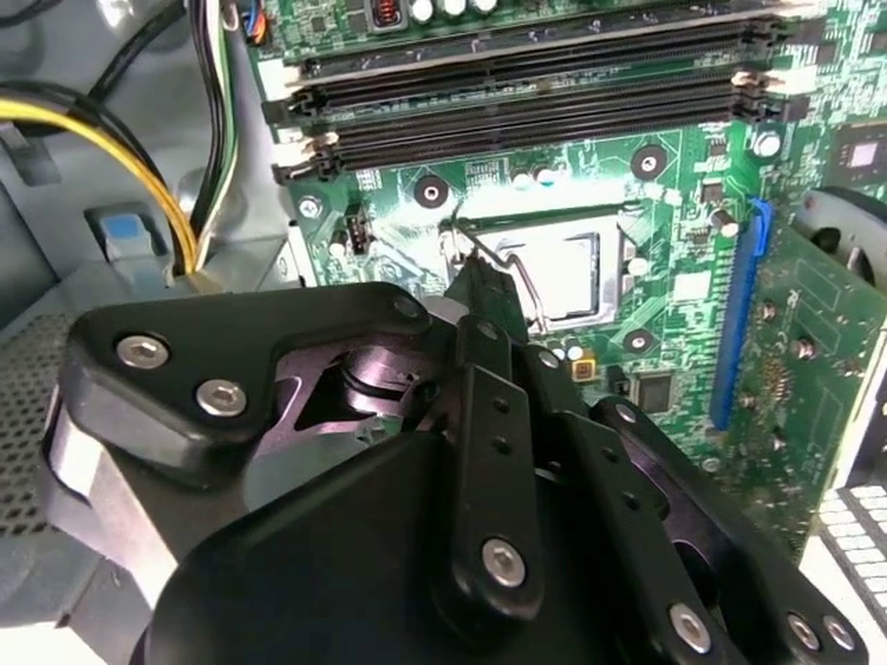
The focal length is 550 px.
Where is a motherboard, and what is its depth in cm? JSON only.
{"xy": [629, 153], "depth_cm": 18.5}
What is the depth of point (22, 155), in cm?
19.6
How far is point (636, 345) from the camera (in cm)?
22.8
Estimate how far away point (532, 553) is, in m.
0.066
